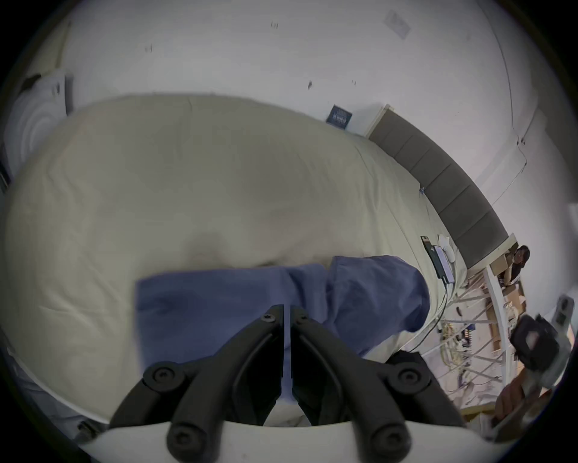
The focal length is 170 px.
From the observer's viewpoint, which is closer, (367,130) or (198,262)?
(198,262)

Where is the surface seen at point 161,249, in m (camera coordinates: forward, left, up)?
(0.184, 0.167, -0.022)

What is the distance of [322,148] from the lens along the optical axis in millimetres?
591

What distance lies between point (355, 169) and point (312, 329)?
631mm

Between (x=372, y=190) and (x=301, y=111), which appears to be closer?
(x=372, y=190)

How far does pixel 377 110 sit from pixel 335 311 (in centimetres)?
144.7

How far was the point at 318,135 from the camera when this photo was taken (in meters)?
0.680

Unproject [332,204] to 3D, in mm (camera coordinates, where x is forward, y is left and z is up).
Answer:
(389, -102, 65)

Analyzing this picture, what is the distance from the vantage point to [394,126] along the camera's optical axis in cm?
88.0

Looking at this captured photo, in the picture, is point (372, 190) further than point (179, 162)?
Yes

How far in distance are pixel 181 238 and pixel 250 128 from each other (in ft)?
1.424

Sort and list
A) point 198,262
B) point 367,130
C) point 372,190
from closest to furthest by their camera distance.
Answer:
1. point 198,262
2. point 372,190
3. point 367,130

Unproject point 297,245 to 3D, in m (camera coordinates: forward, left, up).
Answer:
(0.278, -0.013, -0.021)

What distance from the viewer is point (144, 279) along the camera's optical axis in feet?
0.491

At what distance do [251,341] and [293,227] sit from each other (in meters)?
0.240

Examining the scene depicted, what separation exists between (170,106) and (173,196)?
0.500 meters

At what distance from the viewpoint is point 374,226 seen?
40.7 centimetres

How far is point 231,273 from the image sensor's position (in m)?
0.193

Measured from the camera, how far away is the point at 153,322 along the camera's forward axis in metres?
0.129

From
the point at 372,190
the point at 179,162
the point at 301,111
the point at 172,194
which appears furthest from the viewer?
the point at 301,111

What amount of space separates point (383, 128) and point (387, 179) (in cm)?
62.9

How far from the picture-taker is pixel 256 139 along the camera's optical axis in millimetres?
441

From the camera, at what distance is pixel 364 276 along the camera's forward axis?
0.715 ft
